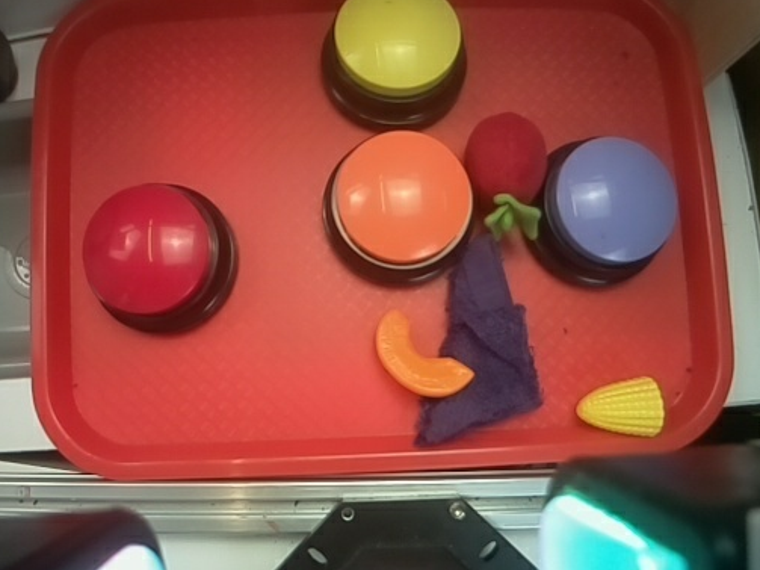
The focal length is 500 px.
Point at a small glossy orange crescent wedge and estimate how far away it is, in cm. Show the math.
Pixel: (420, 360)
Edge pixels: (376, 328), (456, 394)
Span in pixels = √((456 - 376)² + (394 - 328)²) = 104 px
Actual span ≈ 5.7 cm
Distance = focal length · actual span / span in pixels = 500 · 5.7 / 104 = 27.4 cm
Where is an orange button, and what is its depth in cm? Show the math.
Pixel: (399, 198)
Edge pixels: (352, 259), (446, 148)
Span in pixels = √((446 - 352)² + (259 - 148)²) = 145 px
Actual span ≈ 7.7 cm
Distance = focal length · actual span / span in pixels = 500 · 7.7 / 145 = 26.6 cm
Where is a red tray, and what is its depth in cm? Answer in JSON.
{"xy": [248, 384], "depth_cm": 29.3}
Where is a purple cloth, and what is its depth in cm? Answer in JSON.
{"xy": [485, 342], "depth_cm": 27.5}
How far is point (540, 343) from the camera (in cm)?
29.5
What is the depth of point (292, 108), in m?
0.298
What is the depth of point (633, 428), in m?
0.284
